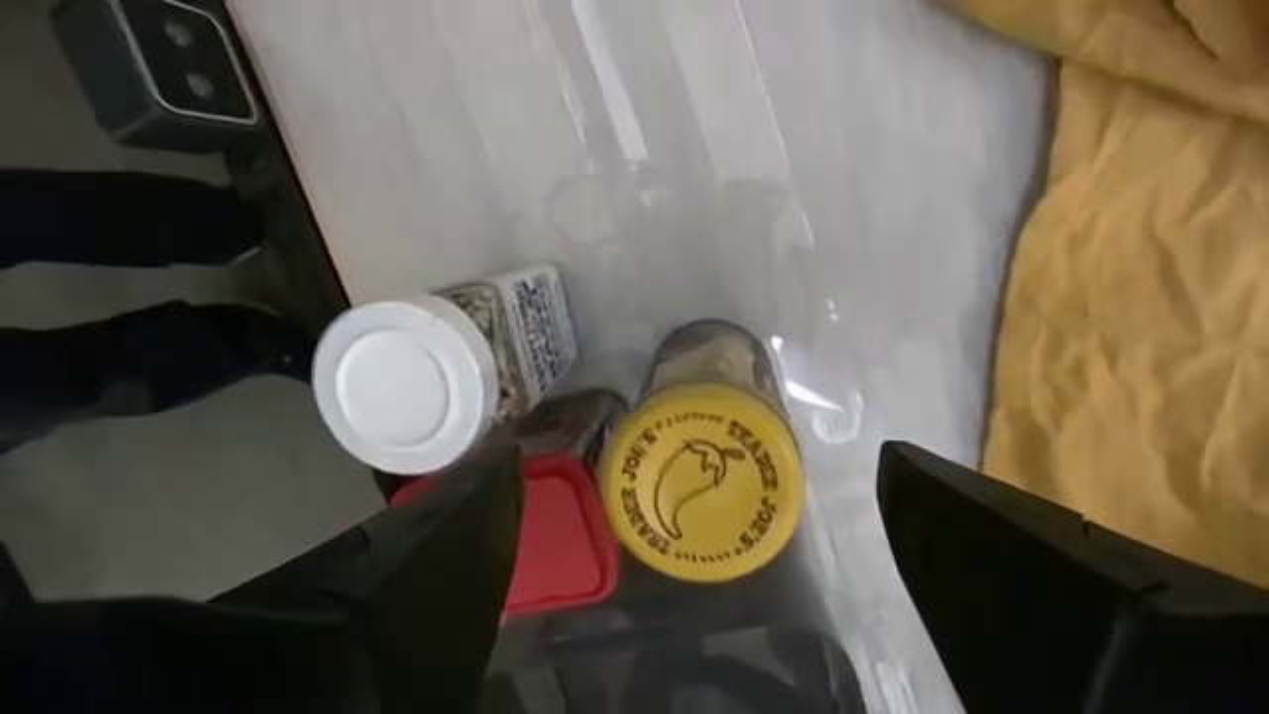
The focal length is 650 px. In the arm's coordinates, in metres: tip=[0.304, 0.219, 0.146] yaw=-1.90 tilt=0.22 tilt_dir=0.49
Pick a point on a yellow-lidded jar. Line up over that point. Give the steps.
Yellow-lidded jar: pixel (698, 476)
Where the gripper would land: (723, 396)
Error right in the picture ≈ -0.005 m
Error up in the picture ≈ -0.019 m
Picture right, in the arm's axes = (cos(yaw), sin(yaw)) = (cos(-1.90), sin(-1.90)) = (-0.323, -0.946)
Picture up, in the arm's axes = (-sin(yaw), cos(yaw)) = (0.946, -0.323)
Move = error right × picture right + error up × picture up = -0.005 × (-0.323, -0.946) + (-0.019) × (0.946, -0.323) = (-0.016, 0.011) m
Goal = tip + move = (0.304, 0.219) + (-0.016, 0.011) = (0.288, 0.230) m
Length of the move = √((-0.016)² + 0.011²) = 0.019 m
Lined up to begin with (within 0.02 m)? 0.019 < 0.02, so yes
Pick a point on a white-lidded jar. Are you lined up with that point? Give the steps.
White-lidded jar: pixel (405, 381)
Where the gripper would land: (723, 396)
Error right in the picture ≈ -0.078 m
Error up in the picture ≈ 0.002 m
Picture right, in the arm's axes = (cos(yaw), sin(yaw)) = (cos(-1.90), sin(-1.90)) = (-0.323, -0.946)
Picture up, in the arm's axes = (-sin(yaw), cos(yaw)) = (0.946, -0.323)
Move = error right × picture right + error up × picture up = -0.078 × (-0.323, -0.946) + 0.002 × (0.946, -0.323) = (0.027, 0.073) m
Goal = tip + move = (0.304, 0.219) + (0.027, 0.073) = (0.331, 0.292) m
Length of the move = √(0.027² + 0.073²) = 0.078 m
Lined up (within 0.02 m)? 0.078 ≥ 0.02, so no
